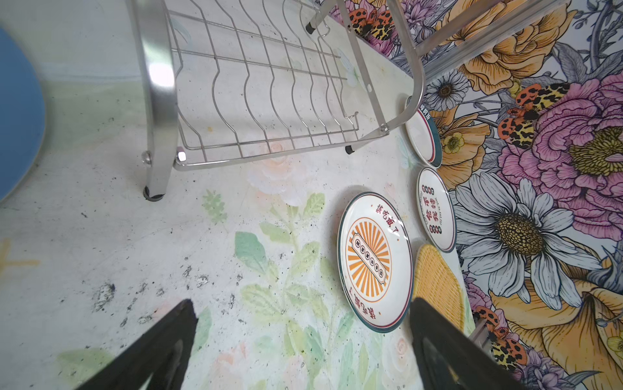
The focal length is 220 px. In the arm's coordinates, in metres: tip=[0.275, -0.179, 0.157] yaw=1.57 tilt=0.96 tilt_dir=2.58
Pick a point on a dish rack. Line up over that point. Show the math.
Dish rack: pixel (238, 61)
Going straight down, the gripper lands at: (209, 284)
Error right in the image ≈ 0.008 m
Error up in the image ≈ 0.261 m
Image right, in the arm's axes = (cos(yaw), sin(yaw)) = (cos(1.57), sin(1.57)) = (0.001, 1.000)
Image up, in the arm's axes = (-sin(yaw), cos(yaw)) = (-1.000, 0.001)
Move = error right × image right + error up × image up = 0.008 × (0.001, 1.000) + 0.261 × (-1.000, 0.001) = (-0.261, 0.008) m
Target = tip + move = (0.275, -0.179) + (-0.261, 0.008) = (0.014, -0.171) m
Length of the move = √((-0.261)² + 0.008²) = 0.261 m
Already lined up (within 0.02 m)? 0.261 ≥ 0.02, so no
